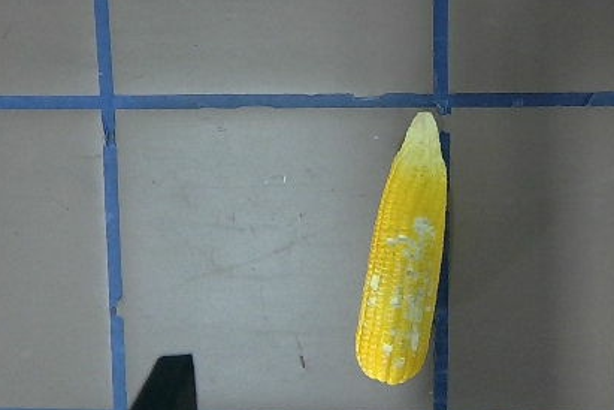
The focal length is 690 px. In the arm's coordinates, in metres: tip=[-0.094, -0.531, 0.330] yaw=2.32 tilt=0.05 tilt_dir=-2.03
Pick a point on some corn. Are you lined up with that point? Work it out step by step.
Corn: at (401, 282)
Spot straight below the gripper: (377, 167)
Error right in the image ≈ 0.013 m
Error up in the image ≈ -0.071 m
Image right, in the arm's axes = (cos(yaw), sin(yaw)) = (cos(2.32), sin(2.32)) = (-0.681, 0.732)
Image up, in the arm's axes = (-sin(yaw), cos(yaw)) = (-0.732, -0.681)
Move = error right * image right + error up * image up = 0.013 * (-0.681, 0.732) + (-0.071) * (-0.732, -0.681) = (0.043, 0.058) m
Goal = tip + move = (-0.094, -0.531) + (0.043, 0.058) = (-0.051, -0.473) m
Length of the move = sqrt(0.043^2 + 0.058^2) = 0.072 m
Lined up (within 0.02 m)? 0.072 >= 0.02, so no
